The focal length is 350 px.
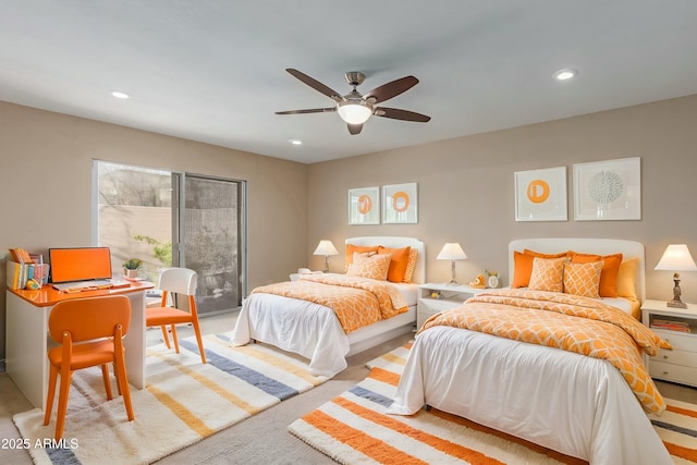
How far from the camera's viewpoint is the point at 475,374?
2234 mm

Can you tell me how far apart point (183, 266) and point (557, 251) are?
15.2ft

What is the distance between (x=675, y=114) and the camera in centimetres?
329

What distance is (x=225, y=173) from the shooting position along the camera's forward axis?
17.1 ft

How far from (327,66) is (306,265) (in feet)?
14.1

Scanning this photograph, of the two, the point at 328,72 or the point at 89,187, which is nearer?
the point at 328,72

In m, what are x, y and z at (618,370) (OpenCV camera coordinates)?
(1.42, 0.73, 1.85)

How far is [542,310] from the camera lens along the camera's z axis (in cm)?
266

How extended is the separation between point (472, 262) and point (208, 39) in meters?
3.72

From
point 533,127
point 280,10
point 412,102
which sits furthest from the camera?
point 533,127

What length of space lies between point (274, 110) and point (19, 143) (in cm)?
249

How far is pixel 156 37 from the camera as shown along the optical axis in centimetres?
225

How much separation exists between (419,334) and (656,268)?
2312mm

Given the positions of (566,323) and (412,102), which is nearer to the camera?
(566,323)

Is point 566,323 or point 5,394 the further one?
point 5,394

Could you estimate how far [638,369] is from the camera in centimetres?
189

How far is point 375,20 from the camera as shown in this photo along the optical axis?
2061 mm

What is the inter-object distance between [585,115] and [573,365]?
9.73 feet

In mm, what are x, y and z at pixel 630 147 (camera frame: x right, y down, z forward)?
(2813, -849, 3502)

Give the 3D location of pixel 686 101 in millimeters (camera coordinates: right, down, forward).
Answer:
(3122, -1207, 3236)

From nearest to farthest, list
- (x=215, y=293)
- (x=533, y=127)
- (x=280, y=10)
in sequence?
(x=280, y=10), (x=533, y=127), (x=215, y=293)

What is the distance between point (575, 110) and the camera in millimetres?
3611

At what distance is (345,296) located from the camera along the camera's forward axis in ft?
11.4
